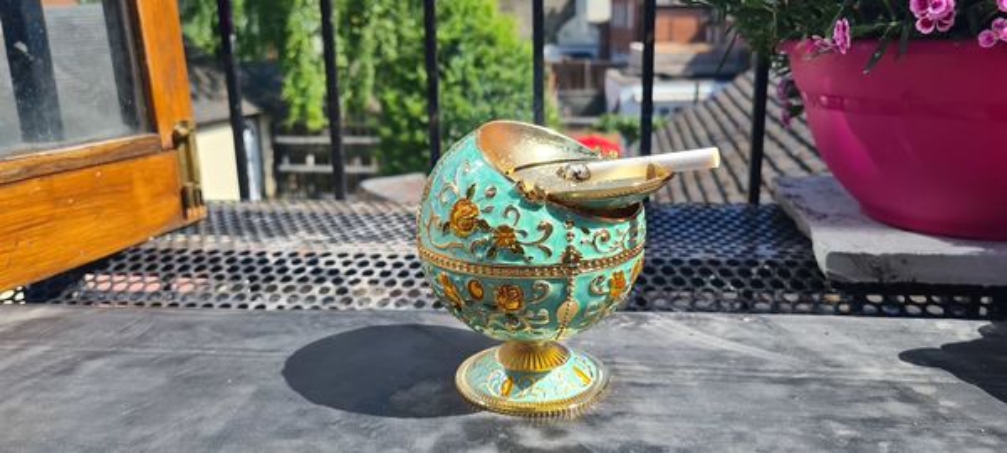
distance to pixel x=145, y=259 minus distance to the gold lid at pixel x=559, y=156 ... 214mm
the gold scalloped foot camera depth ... 495mm
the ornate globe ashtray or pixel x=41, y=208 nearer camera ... the ornate globe ashtray
